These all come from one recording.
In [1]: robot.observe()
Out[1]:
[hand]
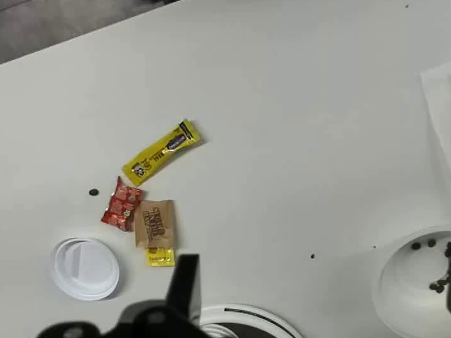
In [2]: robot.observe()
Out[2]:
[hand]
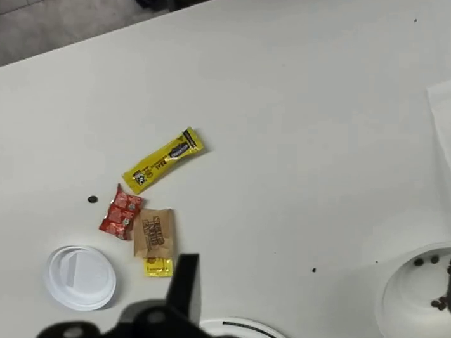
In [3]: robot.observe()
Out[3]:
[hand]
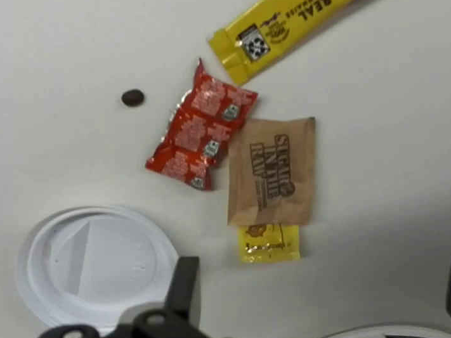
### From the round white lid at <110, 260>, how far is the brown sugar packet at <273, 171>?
4 inches.

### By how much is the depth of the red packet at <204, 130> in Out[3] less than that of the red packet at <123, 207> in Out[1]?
13 inches.

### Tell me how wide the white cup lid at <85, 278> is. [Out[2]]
4 inches.

